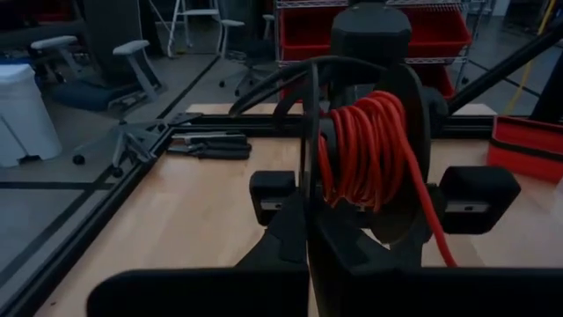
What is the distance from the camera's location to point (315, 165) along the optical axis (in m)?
0.097

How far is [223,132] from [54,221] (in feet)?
4.908

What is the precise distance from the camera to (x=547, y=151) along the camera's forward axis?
41.8 centimetres

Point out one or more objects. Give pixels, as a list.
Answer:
- red cord [369, 151]

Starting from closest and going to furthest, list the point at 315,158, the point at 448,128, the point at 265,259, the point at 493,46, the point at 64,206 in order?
the point at 265,259, the point at 315,158, the point at 448,128, the point at 64,206, the point at 493,46

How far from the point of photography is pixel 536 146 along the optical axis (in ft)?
1.584

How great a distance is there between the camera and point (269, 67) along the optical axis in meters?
3.167

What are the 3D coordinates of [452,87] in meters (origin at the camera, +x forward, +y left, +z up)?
(1.825, -1.096, 0.474)

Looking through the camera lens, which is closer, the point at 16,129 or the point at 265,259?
the point at 265,259

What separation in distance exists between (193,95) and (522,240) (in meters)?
3.058

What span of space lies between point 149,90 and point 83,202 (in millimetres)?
779

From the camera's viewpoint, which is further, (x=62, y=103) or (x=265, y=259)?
(x=62, y=103)

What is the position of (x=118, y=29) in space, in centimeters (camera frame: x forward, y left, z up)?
(175.2, 102.6, 81.7)

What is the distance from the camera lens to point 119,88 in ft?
5.689

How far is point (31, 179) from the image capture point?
183.2 centimetres

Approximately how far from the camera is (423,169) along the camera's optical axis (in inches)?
4.05

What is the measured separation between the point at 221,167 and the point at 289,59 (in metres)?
1.478

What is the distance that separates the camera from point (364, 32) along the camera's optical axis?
0.700ft
